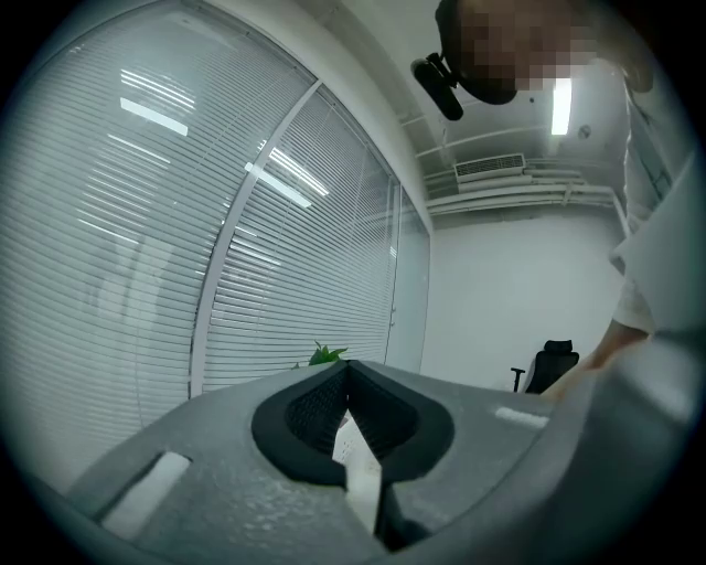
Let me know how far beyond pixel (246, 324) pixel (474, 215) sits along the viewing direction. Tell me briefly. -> Depth difference is 5.3 feet.
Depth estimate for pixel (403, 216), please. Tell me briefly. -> 4.7 feet.
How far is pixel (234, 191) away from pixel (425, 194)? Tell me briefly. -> My estimate is 8.1 feet.
